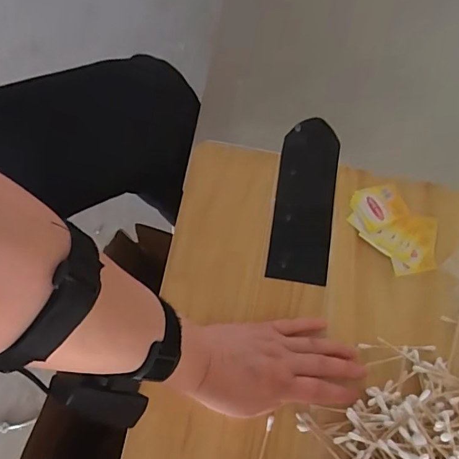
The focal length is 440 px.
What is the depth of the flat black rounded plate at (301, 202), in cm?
46.4
